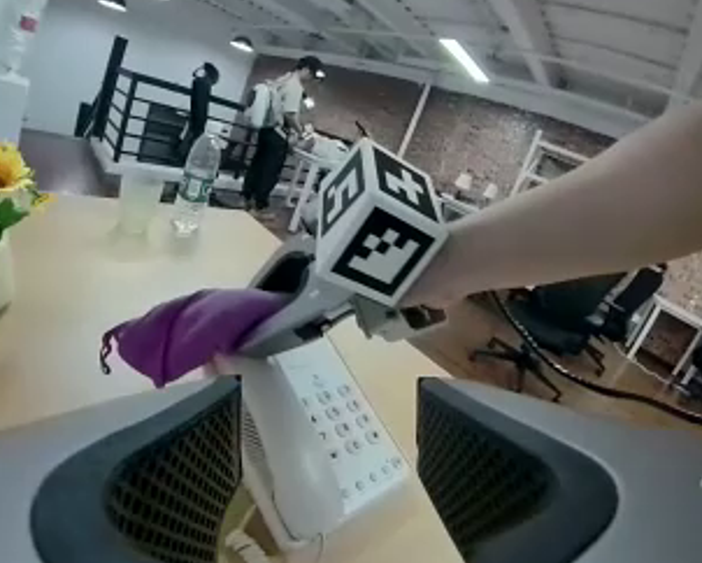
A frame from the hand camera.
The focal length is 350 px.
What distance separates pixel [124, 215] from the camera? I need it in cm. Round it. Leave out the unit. 55
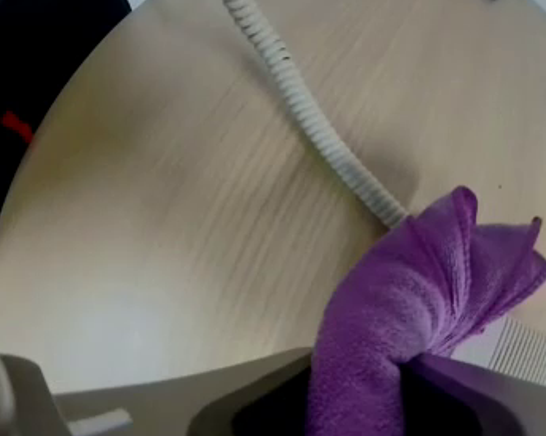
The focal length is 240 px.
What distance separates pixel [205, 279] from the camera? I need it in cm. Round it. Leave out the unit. 14
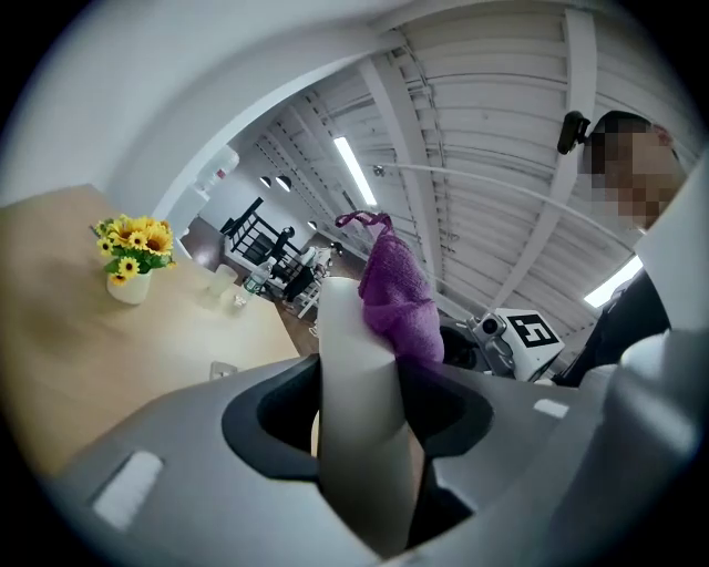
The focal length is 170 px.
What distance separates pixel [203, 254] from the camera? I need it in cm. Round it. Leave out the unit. 206
